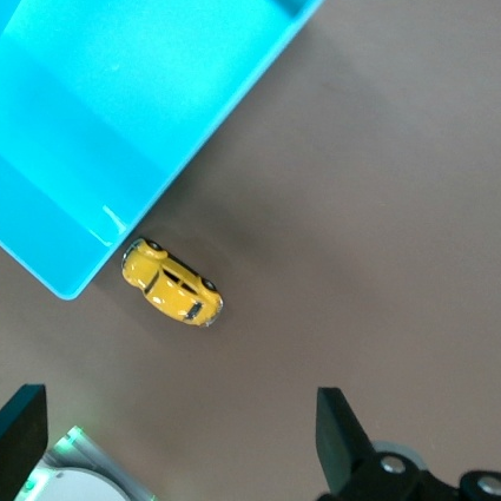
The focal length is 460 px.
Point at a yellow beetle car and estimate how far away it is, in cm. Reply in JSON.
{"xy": [173, 288], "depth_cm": 44.1}
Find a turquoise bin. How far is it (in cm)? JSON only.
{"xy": [60, 70], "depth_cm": 43.6}
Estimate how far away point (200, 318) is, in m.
0.46
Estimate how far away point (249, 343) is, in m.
0.48
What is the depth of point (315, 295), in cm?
45.4
